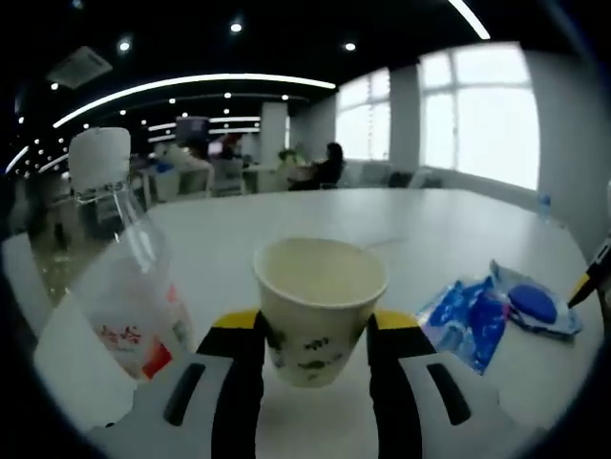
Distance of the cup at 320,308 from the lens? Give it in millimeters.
It's about 68 millimeters away.

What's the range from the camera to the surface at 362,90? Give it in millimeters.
Roughly 3298 millimeters.

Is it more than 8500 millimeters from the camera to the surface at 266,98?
nope

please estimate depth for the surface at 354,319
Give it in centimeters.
About 7.6 centimeters.

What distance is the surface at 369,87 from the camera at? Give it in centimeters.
The camera is 308.6 centimeters from the surface at 369,87.

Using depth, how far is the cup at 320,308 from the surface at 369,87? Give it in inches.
About 162.1 inches, straight-line.

